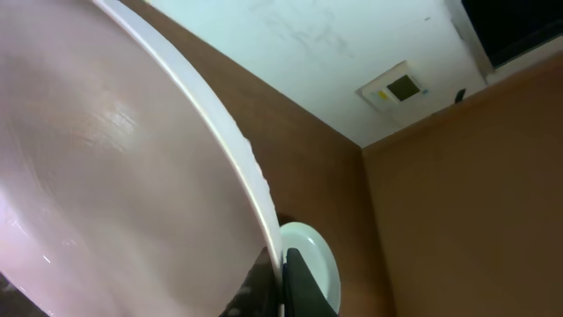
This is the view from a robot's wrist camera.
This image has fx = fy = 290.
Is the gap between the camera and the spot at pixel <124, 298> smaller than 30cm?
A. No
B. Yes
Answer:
B
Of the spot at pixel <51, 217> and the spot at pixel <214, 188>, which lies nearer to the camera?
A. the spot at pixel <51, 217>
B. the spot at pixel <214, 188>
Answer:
B
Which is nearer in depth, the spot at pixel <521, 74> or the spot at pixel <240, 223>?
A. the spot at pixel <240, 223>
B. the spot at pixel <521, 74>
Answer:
A
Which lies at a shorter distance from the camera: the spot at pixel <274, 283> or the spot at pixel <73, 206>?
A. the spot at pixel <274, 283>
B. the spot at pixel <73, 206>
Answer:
A
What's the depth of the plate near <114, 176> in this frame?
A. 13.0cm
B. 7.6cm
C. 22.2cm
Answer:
A
